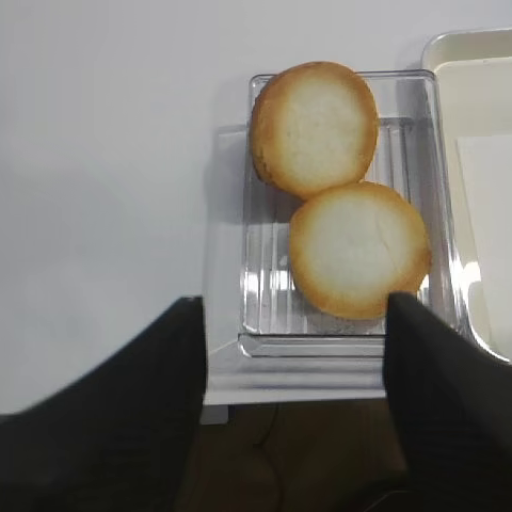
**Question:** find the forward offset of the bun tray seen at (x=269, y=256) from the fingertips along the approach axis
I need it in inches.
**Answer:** Around 9.7 in

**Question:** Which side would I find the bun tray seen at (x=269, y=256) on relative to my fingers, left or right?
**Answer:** Left

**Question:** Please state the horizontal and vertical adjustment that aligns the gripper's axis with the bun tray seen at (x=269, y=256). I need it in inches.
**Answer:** Left by 0.5 in, then down by 3.4 in

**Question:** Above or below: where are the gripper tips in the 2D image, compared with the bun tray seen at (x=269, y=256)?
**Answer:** Below

